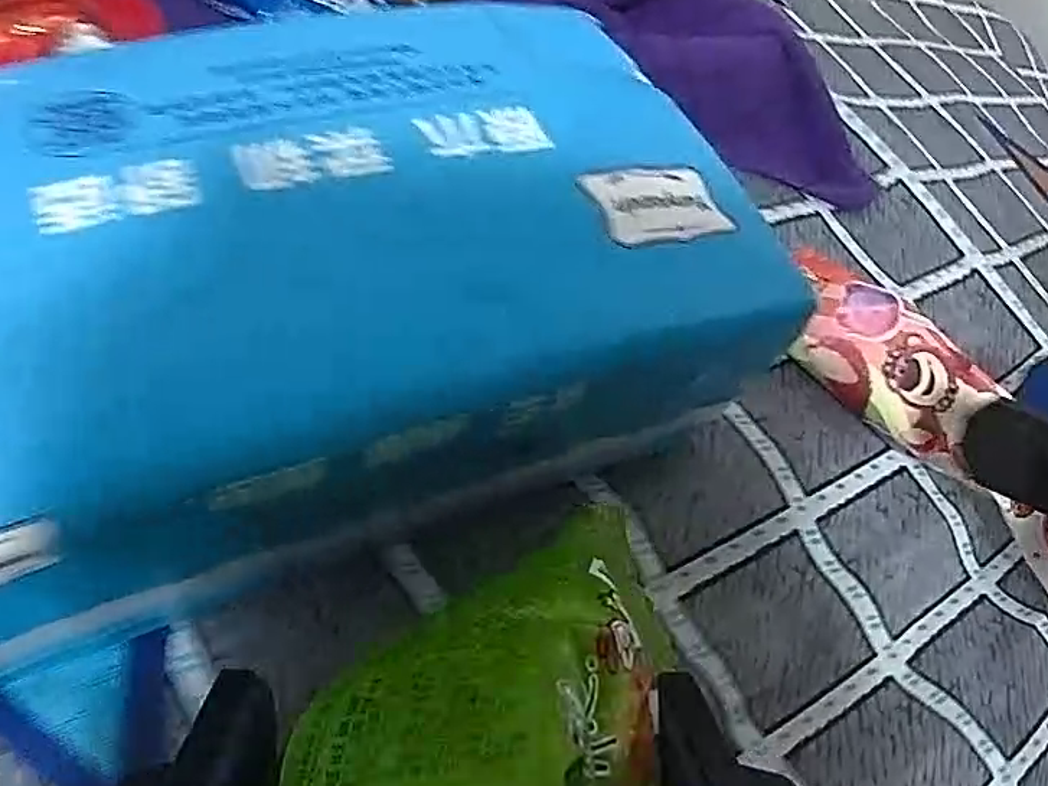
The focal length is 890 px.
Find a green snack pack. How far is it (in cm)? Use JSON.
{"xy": [473, 783], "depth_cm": 8.7}
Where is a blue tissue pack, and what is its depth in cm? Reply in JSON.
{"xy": [169, 320], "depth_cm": 10.4}
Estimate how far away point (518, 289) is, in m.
0.121
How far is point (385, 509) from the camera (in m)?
0.134
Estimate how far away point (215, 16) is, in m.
0.214
